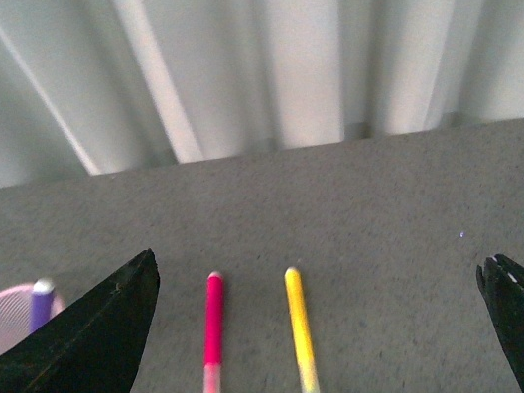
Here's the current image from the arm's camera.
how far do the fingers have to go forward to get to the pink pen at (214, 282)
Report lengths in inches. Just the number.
9.3
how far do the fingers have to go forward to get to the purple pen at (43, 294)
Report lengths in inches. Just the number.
5.9
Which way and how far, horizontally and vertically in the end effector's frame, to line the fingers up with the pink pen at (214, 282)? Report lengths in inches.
3.1 to the left, 9.6 down
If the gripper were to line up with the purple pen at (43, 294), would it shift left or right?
left
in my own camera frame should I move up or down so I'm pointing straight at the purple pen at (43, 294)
down
